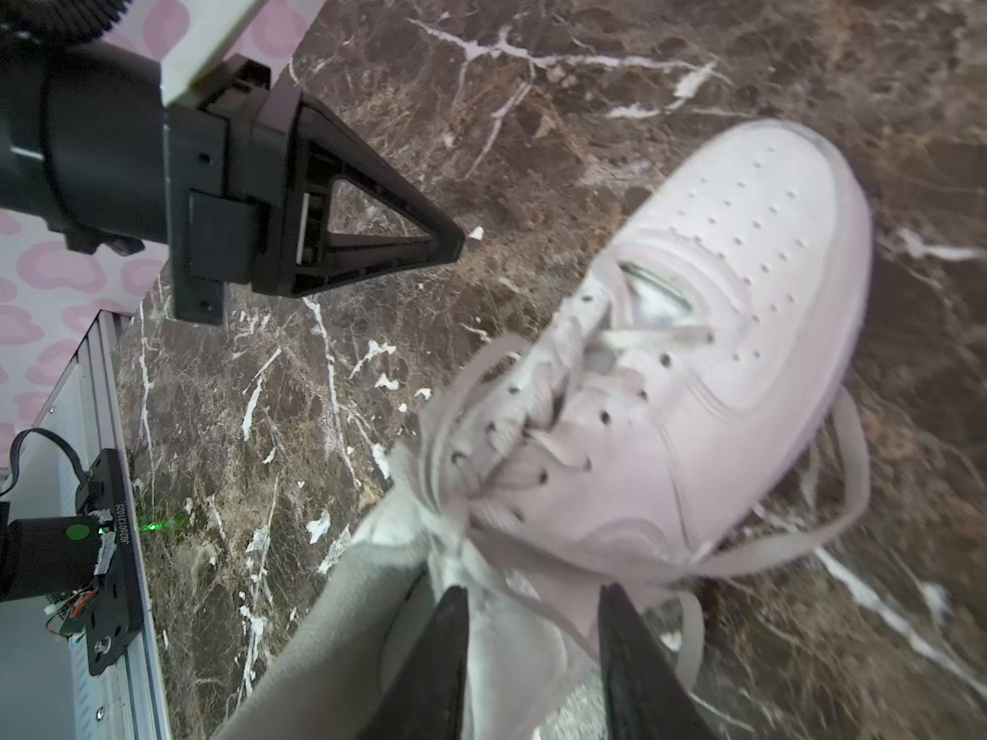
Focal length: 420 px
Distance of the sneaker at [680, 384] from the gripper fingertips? roughly 0.08 meters
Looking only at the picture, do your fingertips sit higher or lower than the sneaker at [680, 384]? lower
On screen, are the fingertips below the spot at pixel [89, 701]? no
